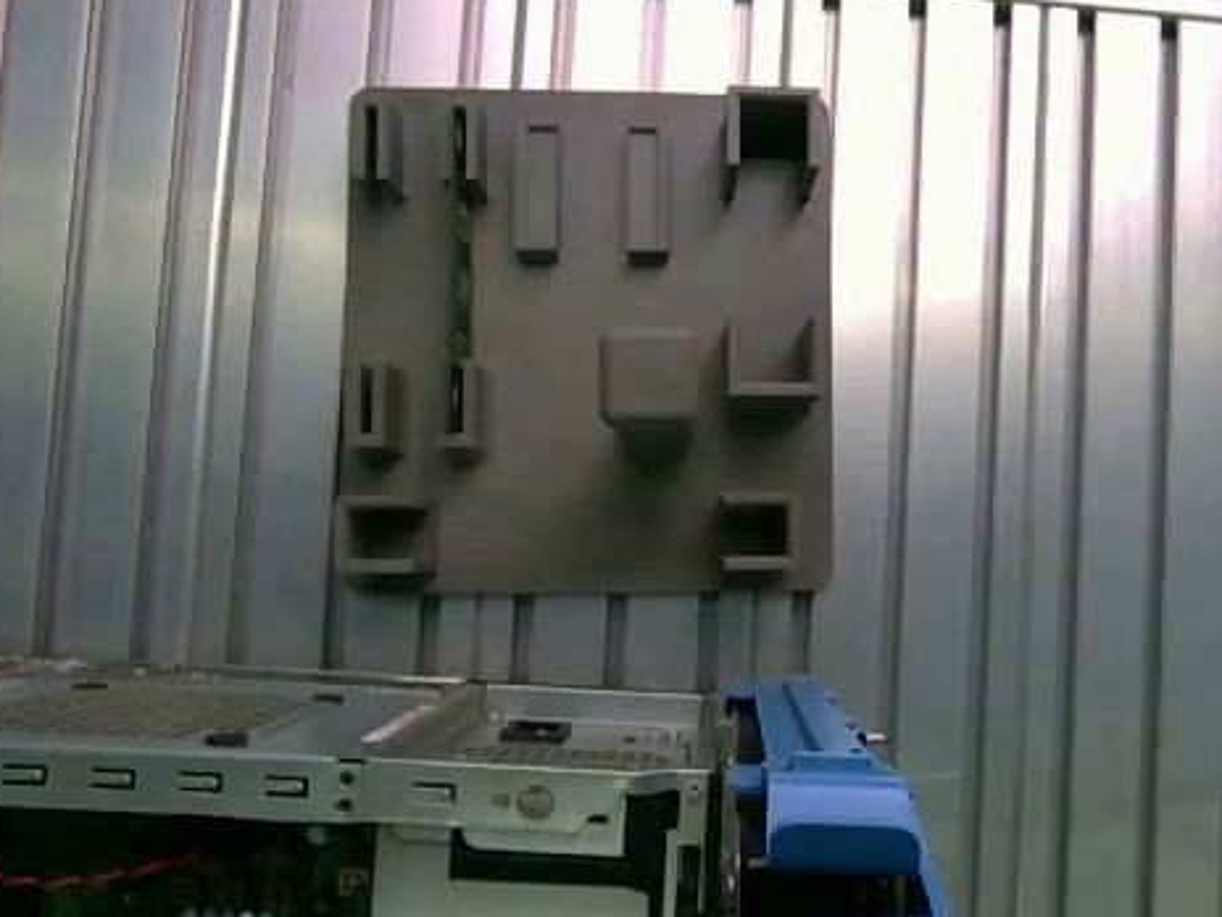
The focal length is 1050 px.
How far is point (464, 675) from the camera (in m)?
0.441
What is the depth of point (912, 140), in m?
0.470
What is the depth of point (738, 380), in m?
0.415
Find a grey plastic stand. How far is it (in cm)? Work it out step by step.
Position in the image: (588, 277)
Edges: (583, 93), (583, 591)
Size in the image = 591 − 93 = 498 px
Real size ≈ 21.4 cm
Depth = focal length × real size / size in the image = 1050 × 21.4 / 498 = 45.1 cm
